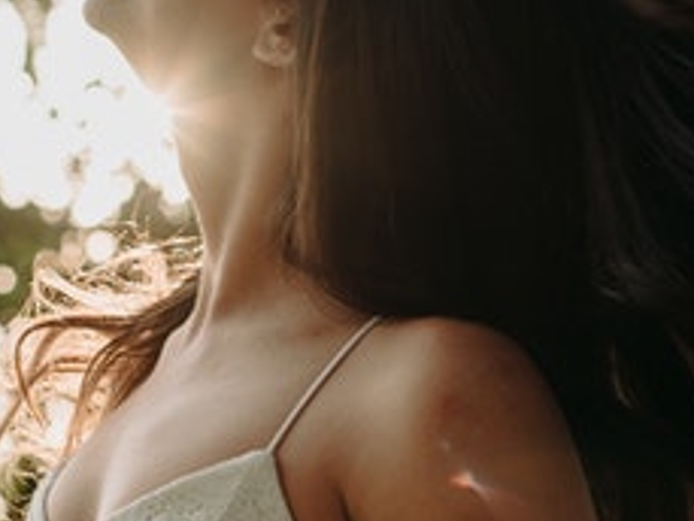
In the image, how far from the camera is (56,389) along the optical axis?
2690 mm

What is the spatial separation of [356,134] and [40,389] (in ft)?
2.76

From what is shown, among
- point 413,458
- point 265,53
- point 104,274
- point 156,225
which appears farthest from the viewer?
point 156,225

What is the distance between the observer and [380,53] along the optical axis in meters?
1.98

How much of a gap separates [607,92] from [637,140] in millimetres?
47

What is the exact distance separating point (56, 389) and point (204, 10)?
27.8 inches

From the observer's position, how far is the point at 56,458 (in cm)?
254

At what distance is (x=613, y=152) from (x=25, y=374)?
920 mm

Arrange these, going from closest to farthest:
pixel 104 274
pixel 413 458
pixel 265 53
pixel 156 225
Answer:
1. pixel 413 458
2. pixel 265 53
3. pixel 104 274
4. pixel 156 225

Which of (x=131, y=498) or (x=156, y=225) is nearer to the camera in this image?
(x=131, y=498)

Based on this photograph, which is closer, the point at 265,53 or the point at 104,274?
the point at 265,53

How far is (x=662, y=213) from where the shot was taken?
2.02m

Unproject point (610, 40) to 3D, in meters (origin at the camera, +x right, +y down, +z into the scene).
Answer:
(0.22, -0.18, 2.05)

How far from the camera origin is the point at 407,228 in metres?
1.97

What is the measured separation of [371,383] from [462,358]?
0.07 meters

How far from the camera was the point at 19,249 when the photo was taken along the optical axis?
6.58 meters

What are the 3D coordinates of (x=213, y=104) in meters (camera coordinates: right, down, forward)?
(-0.12, -0.13, 2.14)

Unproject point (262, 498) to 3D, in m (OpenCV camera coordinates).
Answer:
(-0.06, 0.18, 1.88)

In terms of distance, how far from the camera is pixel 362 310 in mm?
1965

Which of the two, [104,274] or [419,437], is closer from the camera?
[419,437]

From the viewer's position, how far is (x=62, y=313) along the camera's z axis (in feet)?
8.70

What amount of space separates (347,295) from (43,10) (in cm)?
323

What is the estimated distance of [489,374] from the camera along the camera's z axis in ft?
6.00
